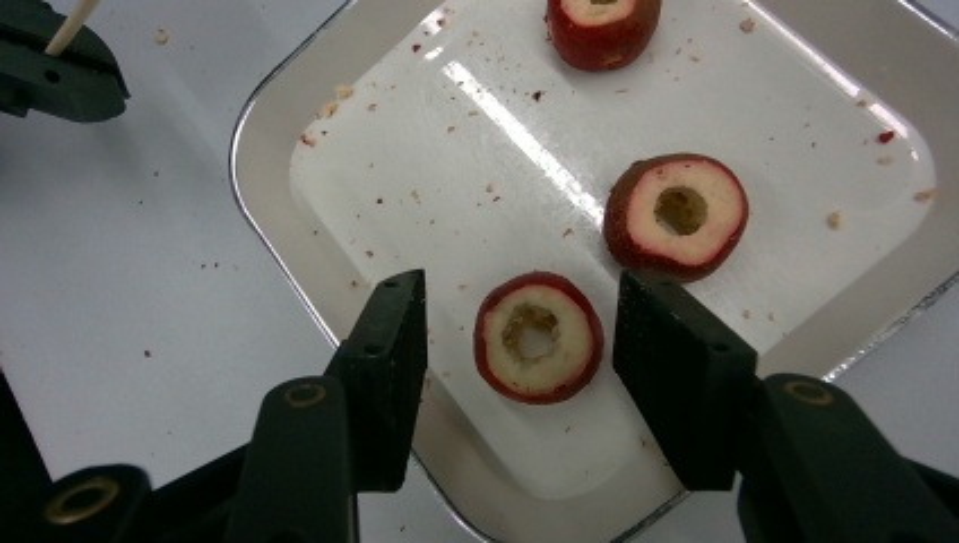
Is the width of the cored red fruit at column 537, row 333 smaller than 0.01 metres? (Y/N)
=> N
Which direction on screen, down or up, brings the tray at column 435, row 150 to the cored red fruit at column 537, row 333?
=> down
